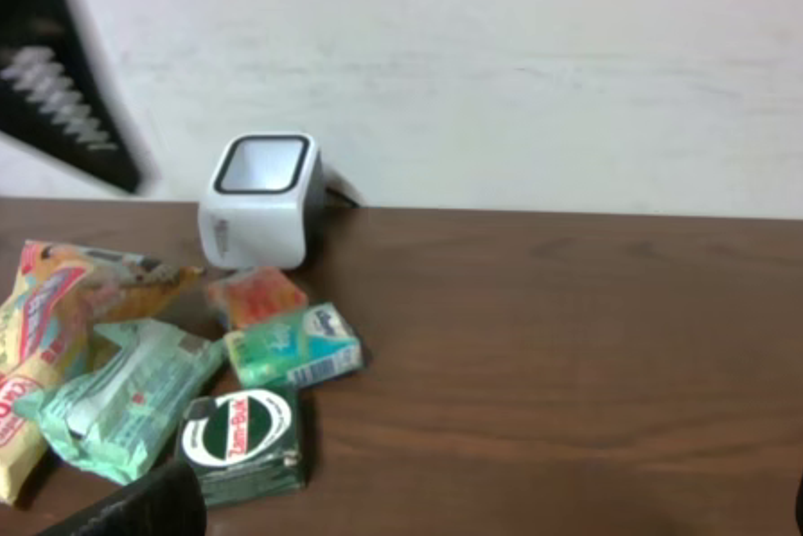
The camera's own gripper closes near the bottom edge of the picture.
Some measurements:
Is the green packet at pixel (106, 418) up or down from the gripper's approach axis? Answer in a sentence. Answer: It's down in the gripper's frame.
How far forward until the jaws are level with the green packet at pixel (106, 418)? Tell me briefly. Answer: 175mm more.
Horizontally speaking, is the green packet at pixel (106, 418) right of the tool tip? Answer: No
